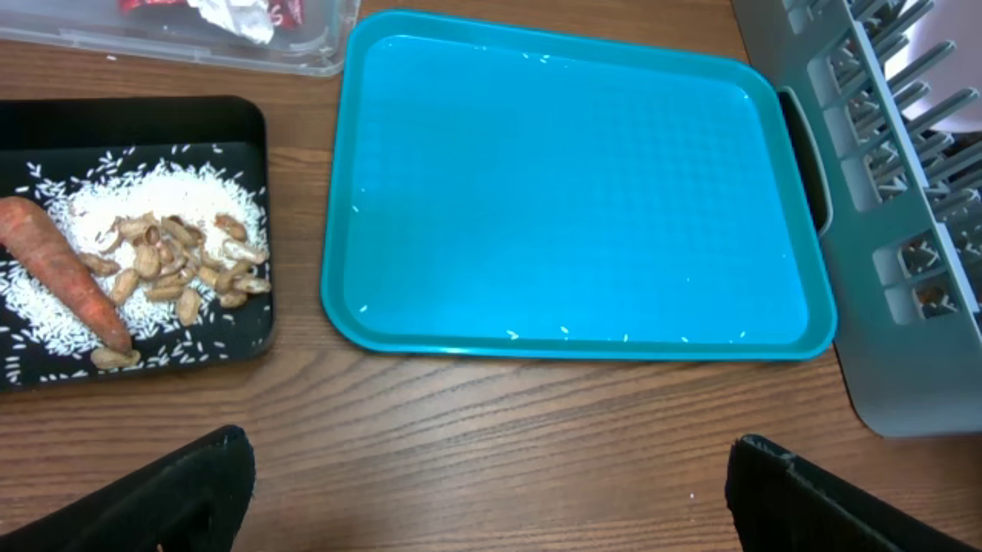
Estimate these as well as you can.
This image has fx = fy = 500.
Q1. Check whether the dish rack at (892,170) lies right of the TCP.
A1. yes

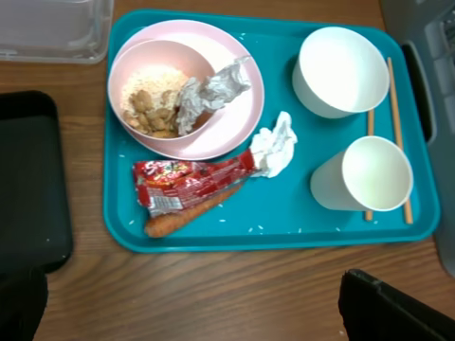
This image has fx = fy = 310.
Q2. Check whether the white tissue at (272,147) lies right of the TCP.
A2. yes

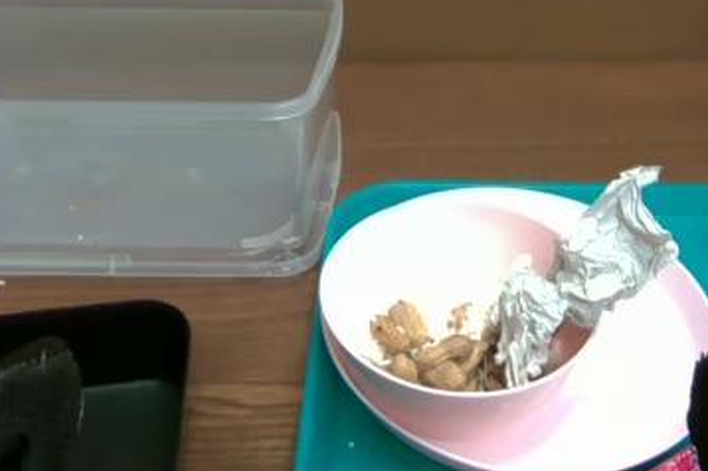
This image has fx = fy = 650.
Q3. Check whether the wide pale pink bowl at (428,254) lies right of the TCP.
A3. yes

